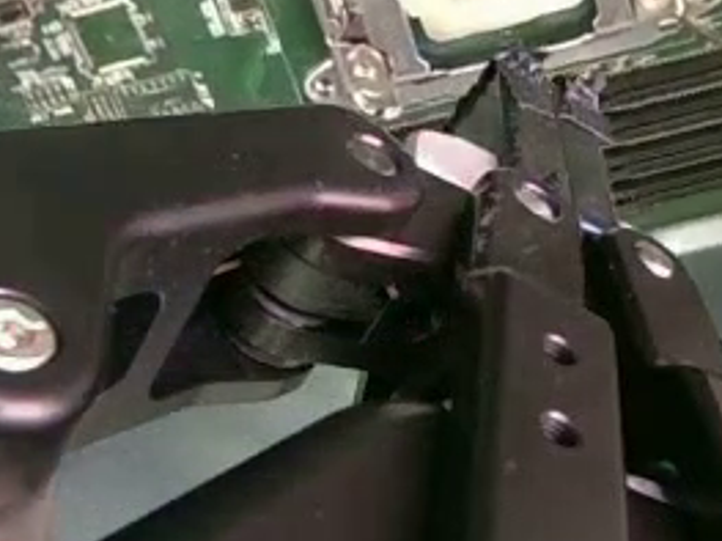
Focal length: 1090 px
(1) Say the depth of the point at (544, 341).
A. 9.3cm B. 14.2cm
Solution: A
(2) Work out how much farther the point at (619, 59) lies from the camera than the point at (572, 122) does.
A. 10.6cm B. 2.6cm C. 1.3cm D. 5.2cm
Solution: A
(3) What's the z-distance of the point at (127, 20) from the camera?
A. 45.2cm B. 25.9cm
Solution: B
(4) depth check: the point at (498, 185) vs the point at (511, 89), which is farther
A. the point at (498, 185) B. the point at (511, 89)
Solution: B
(5) Is the point at (23, 479) at less than 5.5cm from the camera?
A. Yes B. No
Solution: B
